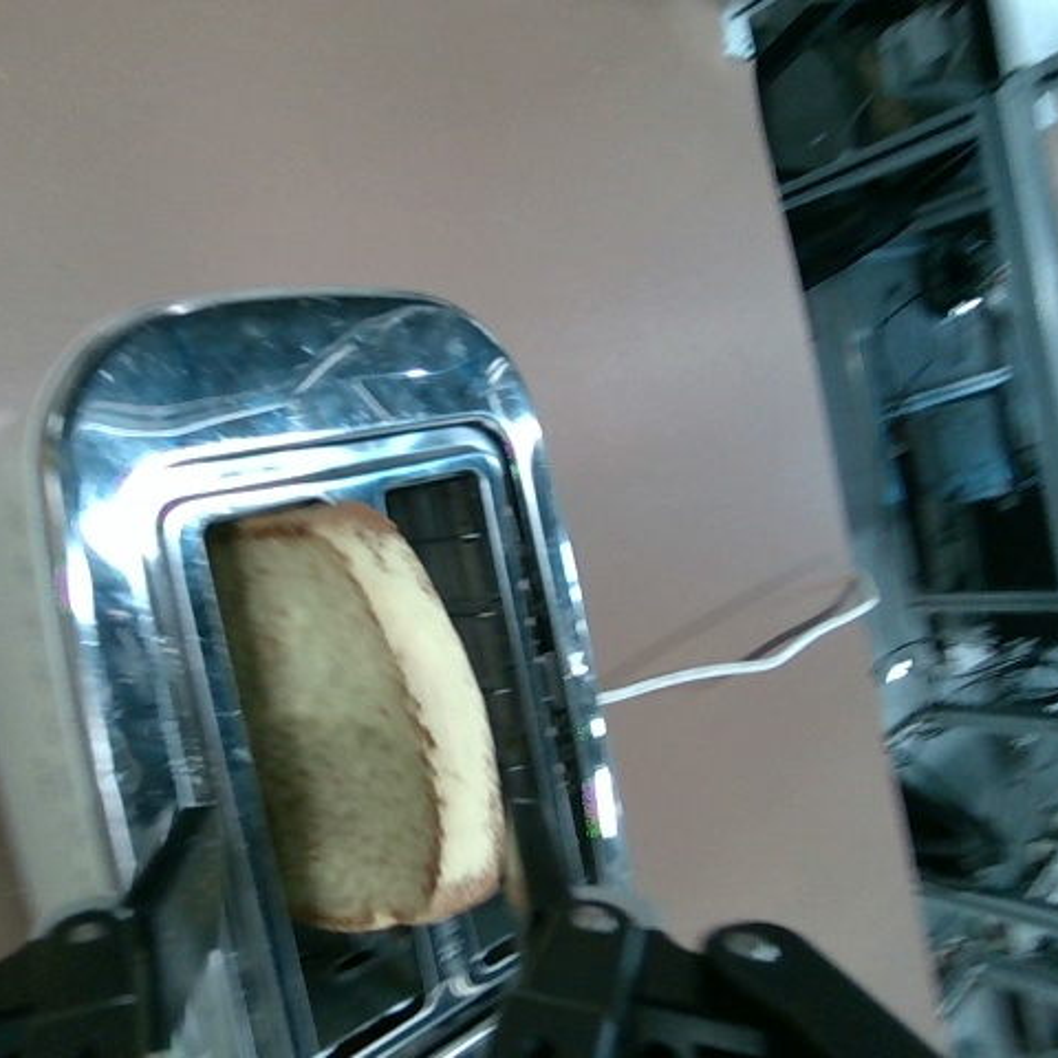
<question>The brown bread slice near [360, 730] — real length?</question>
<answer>Looks like 10.0 cm.</answer>
